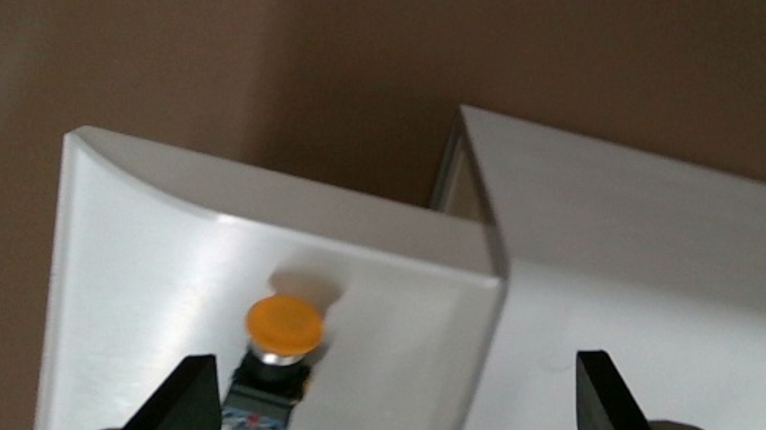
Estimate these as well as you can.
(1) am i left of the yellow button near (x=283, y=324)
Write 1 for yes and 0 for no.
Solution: 0
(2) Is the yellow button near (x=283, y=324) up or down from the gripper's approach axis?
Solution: down
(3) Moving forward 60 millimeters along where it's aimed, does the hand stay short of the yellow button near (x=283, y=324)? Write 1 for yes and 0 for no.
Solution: 1
